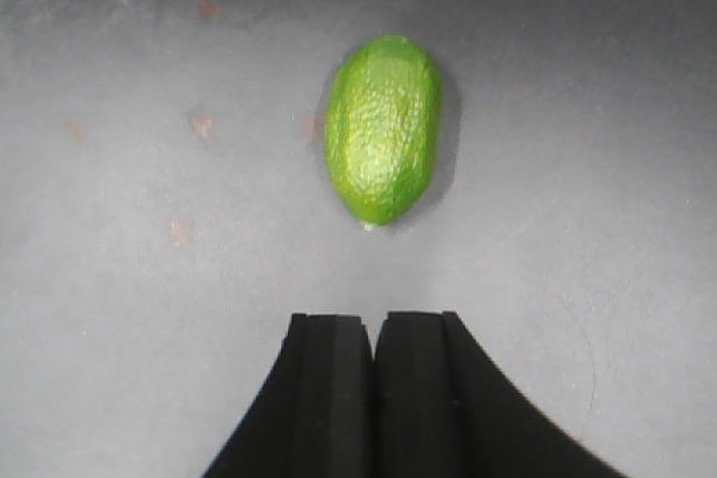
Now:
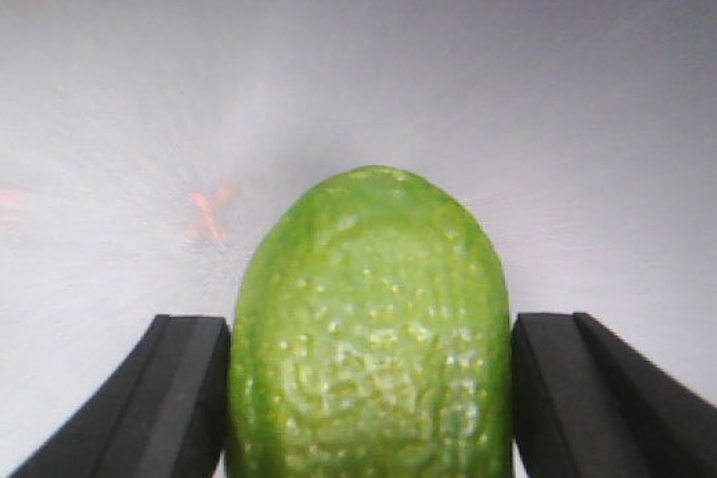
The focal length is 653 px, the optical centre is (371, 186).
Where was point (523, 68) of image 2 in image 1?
[506, 29]
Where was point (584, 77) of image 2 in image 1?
[547, 32]
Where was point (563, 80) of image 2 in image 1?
[533, 35]
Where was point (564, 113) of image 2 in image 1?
[534, 56]
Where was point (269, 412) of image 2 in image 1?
[348, 172]
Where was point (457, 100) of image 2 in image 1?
[464, 51]
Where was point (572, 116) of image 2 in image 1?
[540, 57]
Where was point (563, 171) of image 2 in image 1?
[535, 93]
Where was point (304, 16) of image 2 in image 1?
[366, 6]
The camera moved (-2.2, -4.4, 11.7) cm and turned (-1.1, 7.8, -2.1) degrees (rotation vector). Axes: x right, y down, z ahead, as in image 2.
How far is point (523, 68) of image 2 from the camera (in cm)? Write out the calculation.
Match in image 1: (506, 29)
Lens distortion: small
With the camera's turn undone = (506, 29) rotated by (1.1, -7.8, 2.1) degrees = (421, 22)
Shift in x = 421 - 523 = -102 px
Pixels from centre = 421 - 371 = 50 px
Depth = (focal length · move right - pixels from centre · move ahead) / shift = (653 · (-2.2) - 50 · 11.7) / (-102) = (-1436.6 - 585) / (-102) = -2021.6 / (-102) = 19.8 cm
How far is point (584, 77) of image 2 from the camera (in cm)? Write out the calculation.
Match in image 1: (547, 32)
Lens distortion: small
With the camera's turn undone = (547, 32) rotated by (1.1, -7.8, 2.1) degrees = (461, 28)
Shift in x = 461 - 584 = -123 px
Pixels from centre = 461 - 371 = 90 px
Depth = (focal length · move right - pixels from centre · move ahead) / shift = (653 · (-2.2) - 90 · 11.7) / (-123) = (-1436.6 - 1053) / (-123) = -2489.6 / (-123) = 20.2 cm
